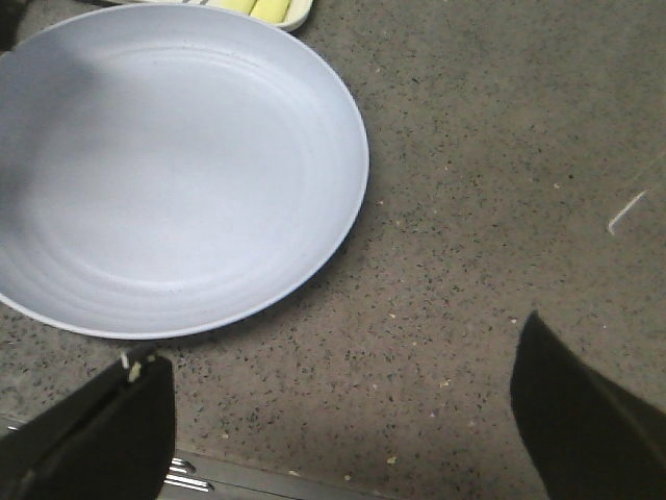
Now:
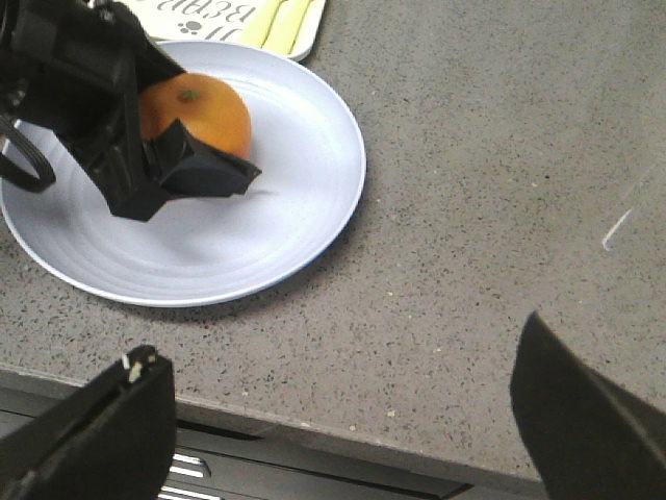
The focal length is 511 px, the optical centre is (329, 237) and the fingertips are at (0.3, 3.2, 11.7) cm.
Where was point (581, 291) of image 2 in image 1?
[605, 313]
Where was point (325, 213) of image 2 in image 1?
[321, 219]
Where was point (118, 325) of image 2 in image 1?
[79, 352]
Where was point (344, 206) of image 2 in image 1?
[343, 214]
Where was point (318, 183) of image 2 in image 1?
[313, 182]
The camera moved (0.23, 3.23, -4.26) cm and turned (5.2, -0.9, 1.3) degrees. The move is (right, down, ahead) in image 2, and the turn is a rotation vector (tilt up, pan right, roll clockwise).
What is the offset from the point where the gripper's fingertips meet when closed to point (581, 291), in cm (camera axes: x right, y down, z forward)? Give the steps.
In image 1: (605, 313)
Lens distortion: small
Without the rotation = (605, 313) rotated by (-5.2, 0.9, -1.3) degrees = (623, 355)
Shift in y = 355 − 291 = 64 px
Pixels from centre = 355 − 237 = 118 px
Depth = (focal length × move down − pixels from centre × move ahead) / shift = (511 × 3.23 − 118 × (-4.26)) / 64 = (1650.53 − (-502.68)) / 64 = 2153.21 / 64 = 33.6 cm
Right of the camera ≈ 16.4 cm
Down from the camera ≈ 3.5 cm
From the fingertips = (right, down, depth) − fingertips = (16.4, 3.5, 33.6) − (0.3, 3.2, 11.7) = (16.1, 0.3, 21.9) cm
Between the fingers? no
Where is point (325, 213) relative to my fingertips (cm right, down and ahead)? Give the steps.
In image 1: (321, 219)
Lens distortion: small
Without the rotation = (321, 219) rotated by (-5.2, 0.9, -1.3) degrees = (329, 266)
Shift in y = 266 − 213 = 53 px
Pixels from centre = 266 − 237 = 29 px
Depth = (focal length × move down − pixels from centre × move ahead) / shift = (511 × 3.23 − 29 × (-4.26)) / 53 = (1650.53 − (-123.54)) / 53 = 1774.07 / 53 = 33.5 cm
Right of the camera = (x − centre x) × depth / focal length = (325 − 329) × 33.5 / 511 = -0.3 cm
Down from the camera = (y − centre y) × depth / focal length = (213 − 237) × 33.5 / 511 = -1.6 cm
From the fingertips = (right, down, depth) − fingertips = (-0.3, -1.6, 33.5) − (0.3, 3.2, 11.7) = (-0.6, -4.8, 21.8) cm
Between the fingers? no
